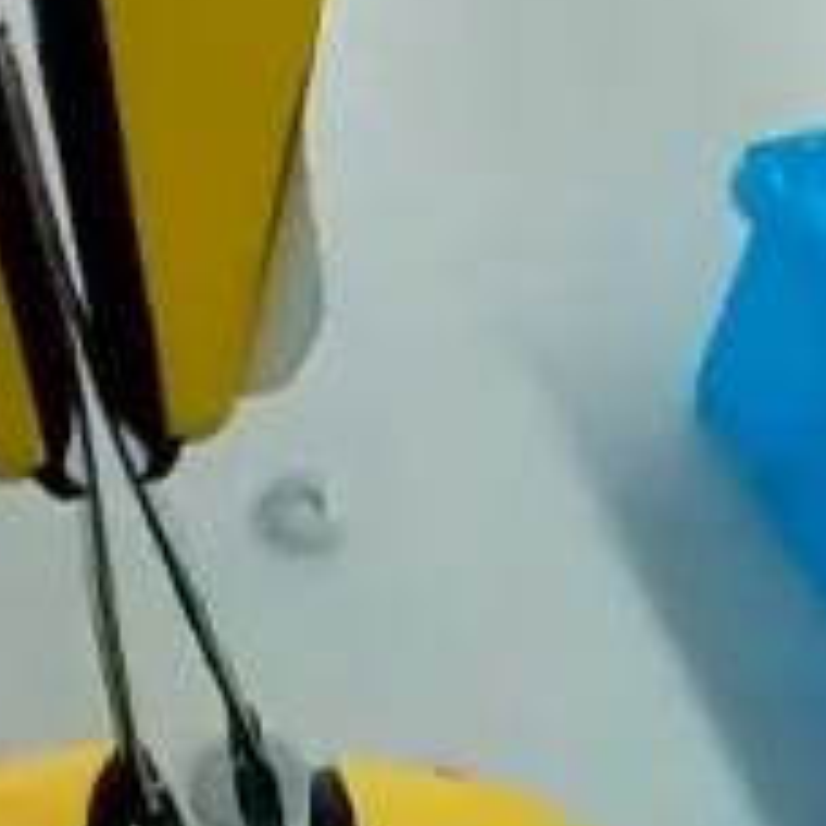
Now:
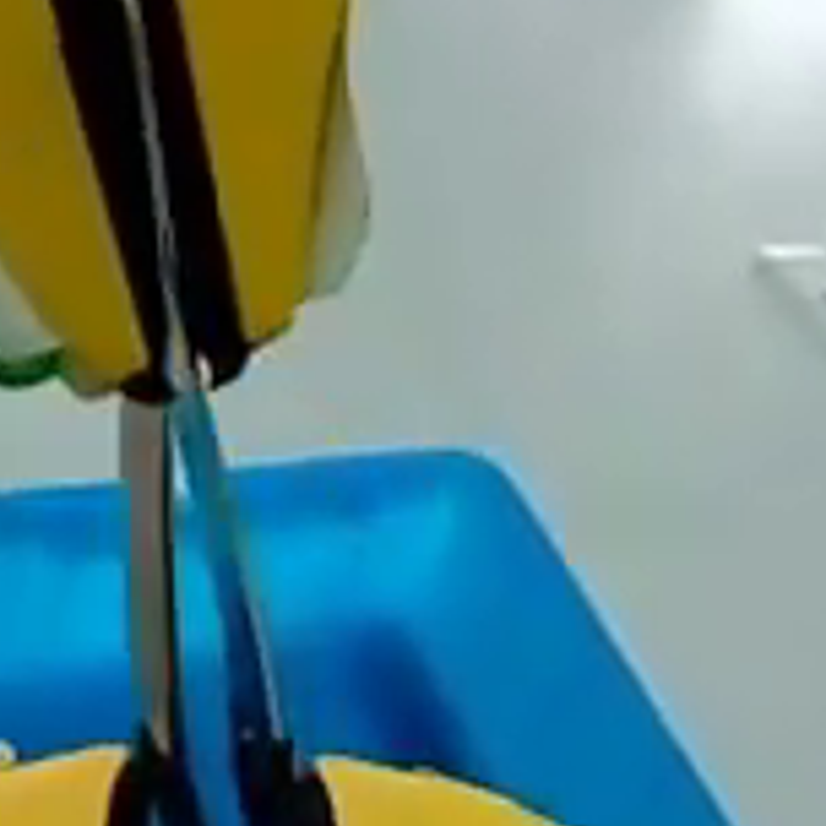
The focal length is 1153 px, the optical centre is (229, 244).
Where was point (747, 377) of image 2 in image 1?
out of view
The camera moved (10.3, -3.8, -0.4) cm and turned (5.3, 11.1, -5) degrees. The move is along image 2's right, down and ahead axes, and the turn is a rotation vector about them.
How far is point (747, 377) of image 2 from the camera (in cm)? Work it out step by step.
In image 1: out of view, so can't triangulate
Depth by eye ≈ 37.8 cm
